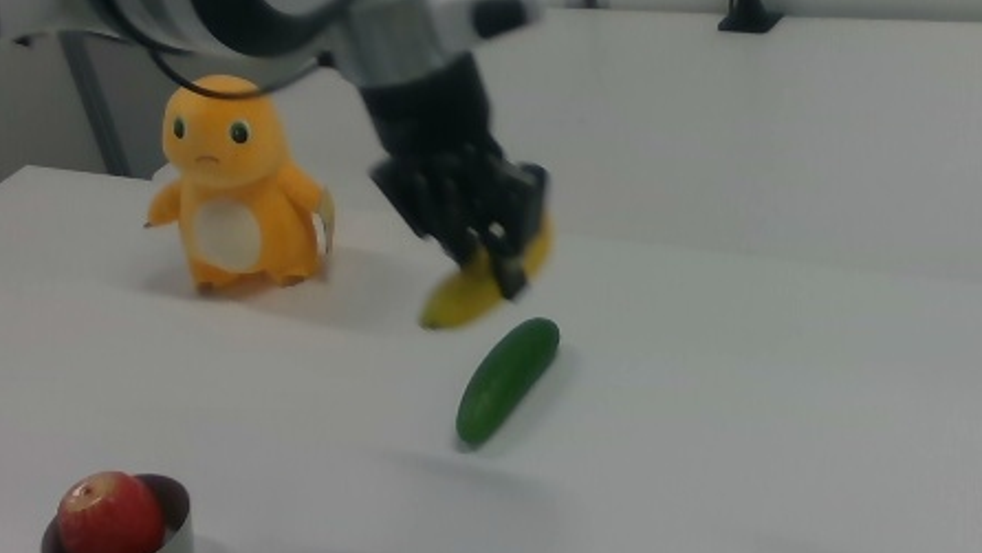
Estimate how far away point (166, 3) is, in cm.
67.6
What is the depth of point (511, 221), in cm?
83.6
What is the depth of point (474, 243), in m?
0.906
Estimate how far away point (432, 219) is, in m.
0.875
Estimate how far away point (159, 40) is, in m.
0.717
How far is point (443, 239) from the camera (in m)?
0.890
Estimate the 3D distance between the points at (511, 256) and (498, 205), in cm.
3.6
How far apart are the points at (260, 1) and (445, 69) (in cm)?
15.6
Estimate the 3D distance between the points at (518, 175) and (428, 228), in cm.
10.2
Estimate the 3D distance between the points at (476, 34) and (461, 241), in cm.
16.8
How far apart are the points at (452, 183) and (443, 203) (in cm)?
3.6
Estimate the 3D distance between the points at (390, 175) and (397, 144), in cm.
7.9
